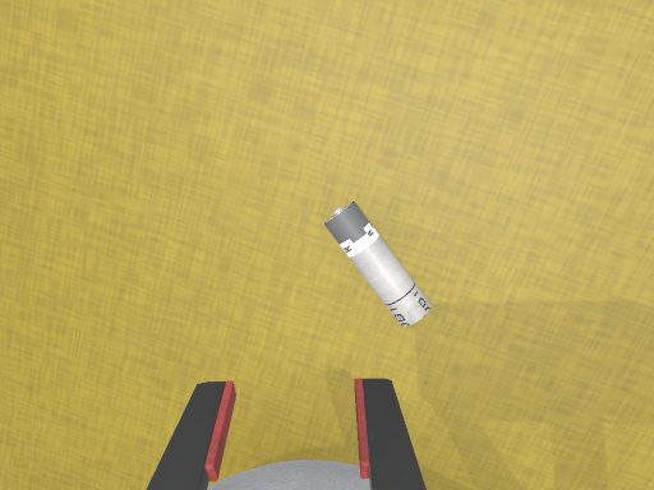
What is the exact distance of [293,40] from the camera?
152 millimetres

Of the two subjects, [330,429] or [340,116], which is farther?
[330,429]

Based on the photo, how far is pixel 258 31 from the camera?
0.502ft

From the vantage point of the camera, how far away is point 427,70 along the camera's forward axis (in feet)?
0.49

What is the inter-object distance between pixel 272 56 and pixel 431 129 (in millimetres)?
64

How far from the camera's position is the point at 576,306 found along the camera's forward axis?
0.526 feet

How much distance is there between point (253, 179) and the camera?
16.5 cm

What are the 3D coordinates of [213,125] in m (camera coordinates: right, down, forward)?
(-0.044, -0.047, 0.162)

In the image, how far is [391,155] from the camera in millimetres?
157

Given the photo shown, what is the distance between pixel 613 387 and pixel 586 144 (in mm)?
96

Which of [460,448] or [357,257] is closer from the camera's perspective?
[357,257]

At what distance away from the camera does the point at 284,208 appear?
16.6 centimetres

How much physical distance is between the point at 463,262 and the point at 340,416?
0.09 m

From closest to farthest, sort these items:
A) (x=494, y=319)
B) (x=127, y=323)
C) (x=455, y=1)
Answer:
(x=455, y=1), (x=494, y=319), (x=127, y=323)

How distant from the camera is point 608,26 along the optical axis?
139mm

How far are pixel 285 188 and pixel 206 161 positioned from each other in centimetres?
3.4

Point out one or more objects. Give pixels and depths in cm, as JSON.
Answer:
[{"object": "battery", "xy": [378, 264], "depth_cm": 15.2}]

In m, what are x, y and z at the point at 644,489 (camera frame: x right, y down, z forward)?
(0.132, 0.102, 0.173)
